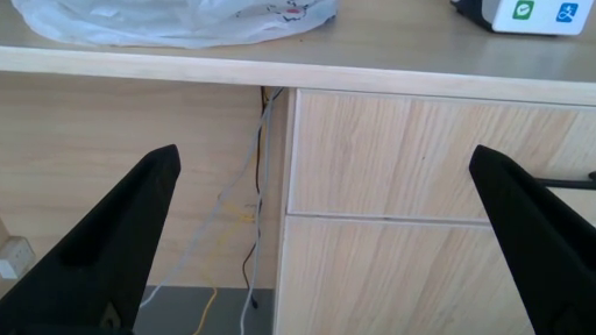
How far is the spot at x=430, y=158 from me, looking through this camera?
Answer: 305 mm, roughly.
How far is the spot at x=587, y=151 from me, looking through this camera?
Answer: 303 mm, roughly.
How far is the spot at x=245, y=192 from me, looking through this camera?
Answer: 935 mm, roughly.
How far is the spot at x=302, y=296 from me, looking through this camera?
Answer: 433 mm, roughly.
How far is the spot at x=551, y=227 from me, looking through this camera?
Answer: 91 mm, roughly.
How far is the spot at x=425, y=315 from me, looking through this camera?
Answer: 466 mm, roughly.
